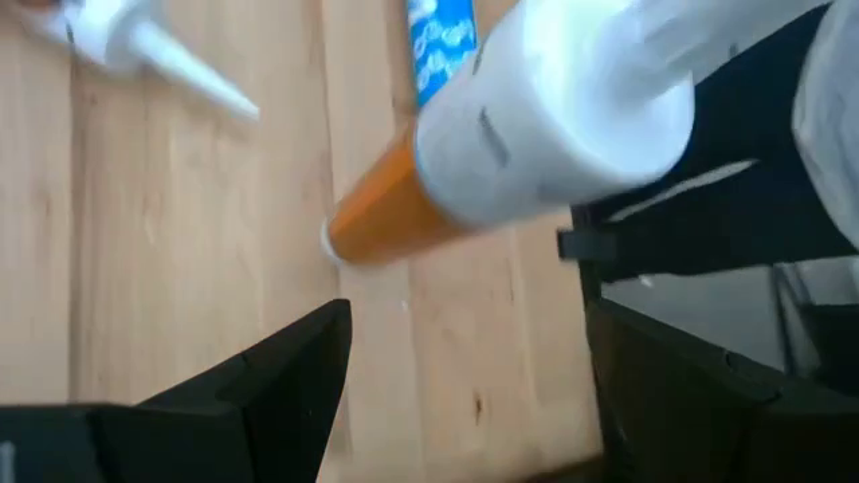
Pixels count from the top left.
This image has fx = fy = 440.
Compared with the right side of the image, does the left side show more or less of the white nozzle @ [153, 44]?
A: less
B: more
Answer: B
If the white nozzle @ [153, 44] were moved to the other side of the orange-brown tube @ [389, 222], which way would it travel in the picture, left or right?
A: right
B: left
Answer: A
